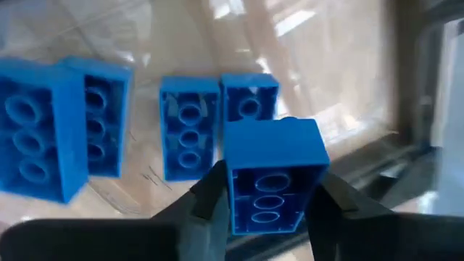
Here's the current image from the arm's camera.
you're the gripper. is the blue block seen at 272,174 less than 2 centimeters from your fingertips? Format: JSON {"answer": false}
